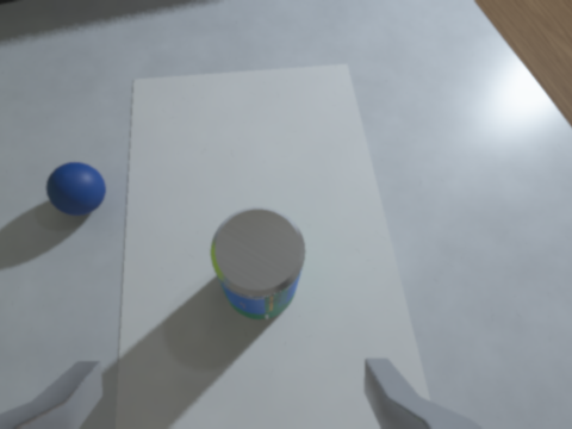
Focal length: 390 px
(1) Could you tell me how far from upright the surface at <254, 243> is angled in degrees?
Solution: approx. 90 deg
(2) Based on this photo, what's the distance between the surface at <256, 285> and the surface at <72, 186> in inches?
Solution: approx. 8.9 inches
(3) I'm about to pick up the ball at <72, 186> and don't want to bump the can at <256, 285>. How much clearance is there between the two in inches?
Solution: approx. 6.0 inches
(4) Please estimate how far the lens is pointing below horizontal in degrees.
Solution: approx. 65 deg
